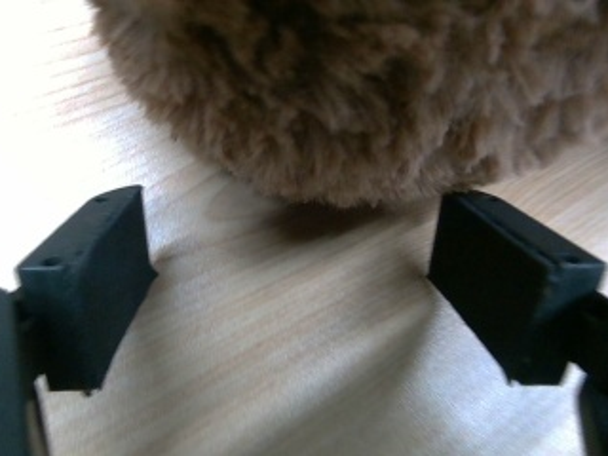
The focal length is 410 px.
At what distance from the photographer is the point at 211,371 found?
94 mm

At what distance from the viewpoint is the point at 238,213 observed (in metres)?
0.113

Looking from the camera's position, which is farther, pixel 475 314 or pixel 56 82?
pixel 56 82

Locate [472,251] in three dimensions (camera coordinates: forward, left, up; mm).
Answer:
(88, -34, -5)

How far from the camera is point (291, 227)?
0.368 feet

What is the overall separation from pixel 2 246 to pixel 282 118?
7.9cm

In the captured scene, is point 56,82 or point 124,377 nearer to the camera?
point 124,377

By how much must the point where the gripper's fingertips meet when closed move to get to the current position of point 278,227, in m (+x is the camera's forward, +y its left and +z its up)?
(0.004, 0.002, -0.004)

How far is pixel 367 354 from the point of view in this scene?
101 mm

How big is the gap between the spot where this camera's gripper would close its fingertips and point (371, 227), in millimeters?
25

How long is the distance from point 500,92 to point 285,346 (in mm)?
69

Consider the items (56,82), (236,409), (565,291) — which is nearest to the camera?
(565,291)

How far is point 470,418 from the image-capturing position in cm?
9.9

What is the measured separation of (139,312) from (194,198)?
1.32 inches

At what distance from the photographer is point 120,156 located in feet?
0.373

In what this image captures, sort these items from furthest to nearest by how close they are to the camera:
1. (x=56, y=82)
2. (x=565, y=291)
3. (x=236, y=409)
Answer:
(x=56, y=82) > (x=236, y=409) > (x=565, y=291)

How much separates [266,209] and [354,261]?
0.089ft

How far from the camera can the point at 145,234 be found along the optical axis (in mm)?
90

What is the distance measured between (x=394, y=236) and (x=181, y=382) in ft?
0.219

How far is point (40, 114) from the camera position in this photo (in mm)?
115

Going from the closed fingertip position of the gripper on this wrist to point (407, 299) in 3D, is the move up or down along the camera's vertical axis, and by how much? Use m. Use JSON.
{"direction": "down", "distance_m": 0.023}

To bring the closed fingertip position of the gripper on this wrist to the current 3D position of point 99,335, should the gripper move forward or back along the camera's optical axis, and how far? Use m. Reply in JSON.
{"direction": "back", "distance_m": 0.040}

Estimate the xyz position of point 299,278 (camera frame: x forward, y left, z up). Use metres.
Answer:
(0.106, 0.001, -0.013)

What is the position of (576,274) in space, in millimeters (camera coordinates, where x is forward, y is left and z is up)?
(70, -44, -7)

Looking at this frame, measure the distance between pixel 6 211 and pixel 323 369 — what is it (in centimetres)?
9.1

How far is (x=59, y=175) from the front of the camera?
0.108 m

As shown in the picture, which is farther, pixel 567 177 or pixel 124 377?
pixel 567 177
